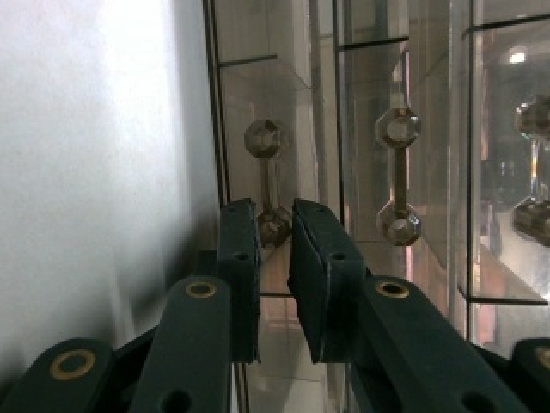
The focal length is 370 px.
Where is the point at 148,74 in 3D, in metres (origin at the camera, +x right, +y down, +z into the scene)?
(-0.028, -0.030, 0.081)

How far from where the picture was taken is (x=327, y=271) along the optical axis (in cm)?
7.1

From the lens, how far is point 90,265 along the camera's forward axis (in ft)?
0.20

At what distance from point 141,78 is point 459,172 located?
0.08 metres

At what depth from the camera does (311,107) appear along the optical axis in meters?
0.11

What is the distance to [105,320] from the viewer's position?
65 mm

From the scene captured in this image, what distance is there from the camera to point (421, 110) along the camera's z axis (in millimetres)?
102

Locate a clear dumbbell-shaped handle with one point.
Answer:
(267, 181)

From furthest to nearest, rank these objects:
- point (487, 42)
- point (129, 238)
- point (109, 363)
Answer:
point (487, 42) > point (129, 238) > point (109, 363)

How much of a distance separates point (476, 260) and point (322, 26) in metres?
0.08

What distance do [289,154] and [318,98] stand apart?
1.9 centimetres

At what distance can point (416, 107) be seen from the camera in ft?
0.33

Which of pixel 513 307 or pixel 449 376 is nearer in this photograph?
pixel 449 376

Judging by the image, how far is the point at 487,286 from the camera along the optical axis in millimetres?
106

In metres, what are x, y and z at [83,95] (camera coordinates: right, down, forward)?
(-0.033, -0.019, 0.061)

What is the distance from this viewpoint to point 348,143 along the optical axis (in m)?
0.11

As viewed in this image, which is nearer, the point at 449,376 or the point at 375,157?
the point at 449,376

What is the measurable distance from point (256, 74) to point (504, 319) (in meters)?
0.10
